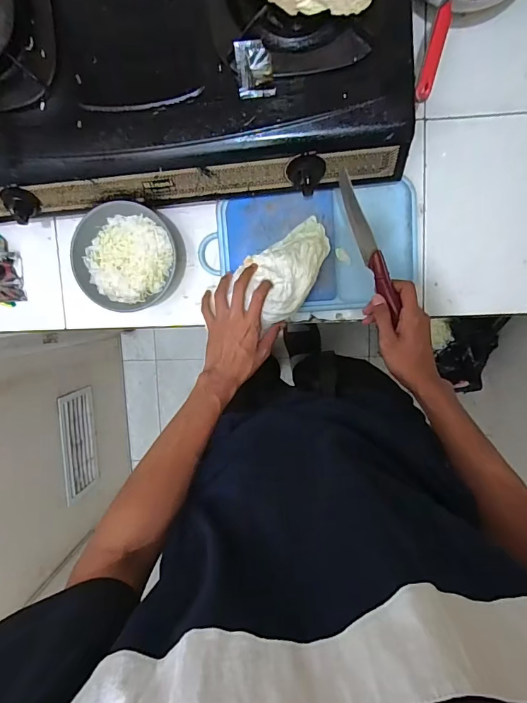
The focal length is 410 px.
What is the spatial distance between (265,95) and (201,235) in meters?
0.233

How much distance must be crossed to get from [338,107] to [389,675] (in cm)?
56.5

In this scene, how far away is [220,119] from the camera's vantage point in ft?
1.758

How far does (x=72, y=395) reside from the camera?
1209 mm

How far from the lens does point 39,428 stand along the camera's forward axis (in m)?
1.065

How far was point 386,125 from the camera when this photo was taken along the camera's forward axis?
0.529 meters

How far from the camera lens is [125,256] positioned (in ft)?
2.150

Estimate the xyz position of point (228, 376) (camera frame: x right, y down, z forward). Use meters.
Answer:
(-0.047, 0.034, 0.562)

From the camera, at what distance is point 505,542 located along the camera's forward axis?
0.394m

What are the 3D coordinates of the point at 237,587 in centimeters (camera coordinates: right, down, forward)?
(-1.8, 16.1, 28.3)

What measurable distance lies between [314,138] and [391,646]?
540mm

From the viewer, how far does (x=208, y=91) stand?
1.748ft

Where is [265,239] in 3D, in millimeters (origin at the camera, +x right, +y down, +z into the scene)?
(4, -175, 646)

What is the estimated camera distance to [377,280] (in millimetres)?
550

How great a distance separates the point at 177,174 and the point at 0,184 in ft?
0.817

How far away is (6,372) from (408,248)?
0.893m

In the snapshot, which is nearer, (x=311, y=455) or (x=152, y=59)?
(x=311, y=455)

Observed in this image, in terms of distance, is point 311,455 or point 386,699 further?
point 311,455

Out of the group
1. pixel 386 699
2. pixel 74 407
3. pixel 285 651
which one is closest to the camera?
pixel 386 699

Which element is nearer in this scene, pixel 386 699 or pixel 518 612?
pixel 386 699

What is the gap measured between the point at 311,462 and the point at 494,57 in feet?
2.255

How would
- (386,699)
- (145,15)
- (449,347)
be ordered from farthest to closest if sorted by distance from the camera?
1. (449,347)
2. (145,15)
3. (386,699)

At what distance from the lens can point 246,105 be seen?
530 mm
